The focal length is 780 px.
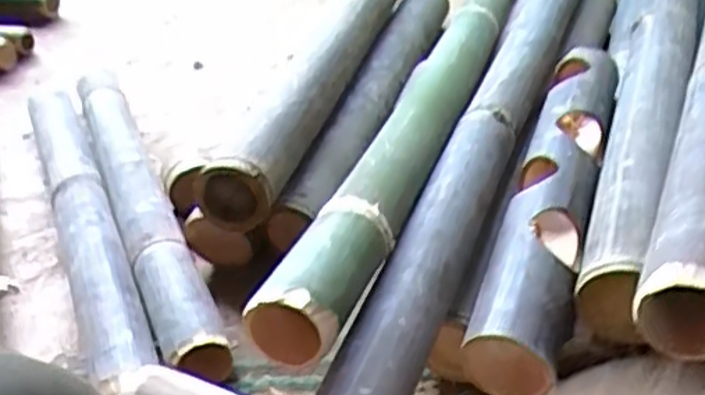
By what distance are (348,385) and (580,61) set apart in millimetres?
541

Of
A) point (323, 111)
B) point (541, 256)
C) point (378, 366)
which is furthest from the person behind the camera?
point (323, 111)

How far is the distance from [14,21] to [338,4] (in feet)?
1.868

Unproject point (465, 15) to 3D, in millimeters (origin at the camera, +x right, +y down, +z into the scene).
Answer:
(156, -251, 1084)

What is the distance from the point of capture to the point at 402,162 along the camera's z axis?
0.737 m

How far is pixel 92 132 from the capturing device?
1.059 meters

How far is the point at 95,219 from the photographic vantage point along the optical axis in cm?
83.3

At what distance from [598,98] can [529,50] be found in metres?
0.123

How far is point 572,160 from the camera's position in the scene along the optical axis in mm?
742

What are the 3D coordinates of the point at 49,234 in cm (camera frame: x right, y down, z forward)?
(-35.2, 4.3, 91.4)

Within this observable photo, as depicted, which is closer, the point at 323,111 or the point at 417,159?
the point at 417,159

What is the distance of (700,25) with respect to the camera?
967 mm

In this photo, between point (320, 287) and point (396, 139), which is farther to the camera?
point (396, 139)

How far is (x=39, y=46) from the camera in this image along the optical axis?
1323 millimetres

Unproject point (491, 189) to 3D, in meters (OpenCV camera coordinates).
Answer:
(0.136, -0.007, 0.763)

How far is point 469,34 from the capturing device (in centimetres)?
104.3

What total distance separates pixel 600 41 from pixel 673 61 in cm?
26.8

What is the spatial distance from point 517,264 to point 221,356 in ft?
0.915

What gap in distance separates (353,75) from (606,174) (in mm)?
380

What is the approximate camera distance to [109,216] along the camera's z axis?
2.723ft

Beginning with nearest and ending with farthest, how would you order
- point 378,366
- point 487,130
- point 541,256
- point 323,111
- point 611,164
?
point 378,366
point 541,256
point 611,164
point 487,130
point 323,111

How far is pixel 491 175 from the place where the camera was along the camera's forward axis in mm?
770

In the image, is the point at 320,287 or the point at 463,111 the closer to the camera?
the point at 320,287
